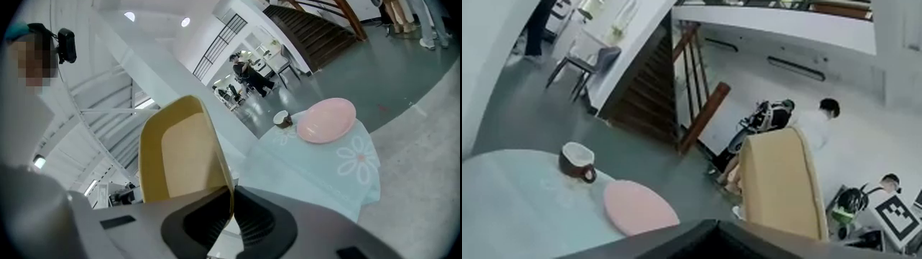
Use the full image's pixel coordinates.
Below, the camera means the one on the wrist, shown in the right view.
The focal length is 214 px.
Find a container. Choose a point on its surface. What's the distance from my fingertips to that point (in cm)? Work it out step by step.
Where the fingertips would meet: at (731, 214), depth ≈ 11.0 cm
Container: at (782, 178), depth ≈ 16.0 cm
Forward = object depth − fingertip depth = 16.0 − 11.0 = 5.0 cm
Right of the fingertips ≈ 4.3 cm
Down from the fingertips ≈ -0.5 cm
Total distance = √(forward² + right² + down²) = √(5.0² + 4.3² + (-0.5)²) = 6.6 cm
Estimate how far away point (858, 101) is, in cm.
301.9
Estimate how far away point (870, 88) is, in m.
2.958
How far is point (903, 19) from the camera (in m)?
1.584
